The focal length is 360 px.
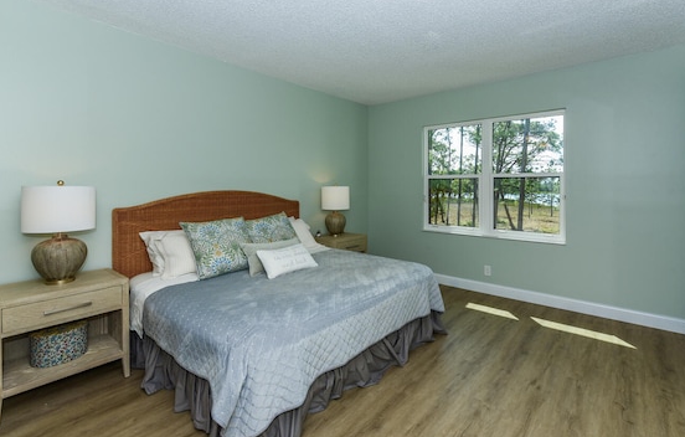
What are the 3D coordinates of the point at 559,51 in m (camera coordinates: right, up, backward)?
(1.91, 1.47, -3.14)

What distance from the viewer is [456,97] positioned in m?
4.40

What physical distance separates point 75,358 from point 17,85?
178 centimetres

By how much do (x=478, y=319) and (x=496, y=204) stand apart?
4.83 feet

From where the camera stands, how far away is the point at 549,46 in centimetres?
303

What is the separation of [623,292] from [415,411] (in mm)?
2604

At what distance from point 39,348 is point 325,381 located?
1.74 m

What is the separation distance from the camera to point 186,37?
2973 millimetres

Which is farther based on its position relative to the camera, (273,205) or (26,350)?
(273,205)

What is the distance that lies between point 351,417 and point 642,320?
9.71 feet

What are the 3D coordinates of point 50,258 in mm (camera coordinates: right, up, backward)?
(-1755, -245, -2232)

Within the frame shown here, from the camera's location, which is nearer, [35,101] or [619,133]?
[35,101]

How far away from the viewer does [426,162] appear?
188 inches

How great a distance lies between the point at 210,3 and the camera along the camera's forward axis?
7.92ft

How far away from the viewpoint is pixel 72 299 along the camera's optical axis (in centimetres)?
220

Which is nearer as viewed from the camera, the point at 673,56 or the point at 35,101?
the point at 35,101

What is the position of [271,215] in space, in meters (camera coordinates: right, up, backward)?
(-0.75, 0.03, -3.87)

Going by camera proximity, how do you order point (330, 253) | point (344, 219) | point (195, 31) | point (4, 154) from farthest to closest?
point (344, 219), point (330, 253), point (195, 31), point (4, 154)

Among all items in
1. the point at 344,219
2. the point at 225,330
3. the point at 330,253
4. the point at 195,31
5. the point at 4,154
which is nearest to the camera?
the point at 225,330

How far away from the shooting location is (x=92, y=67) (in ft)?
8.91

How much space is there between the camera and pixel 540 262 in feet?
12.5

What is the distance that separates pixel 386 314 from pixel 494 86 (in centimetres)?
303

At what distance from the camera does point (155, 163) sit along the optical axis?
3068 mm
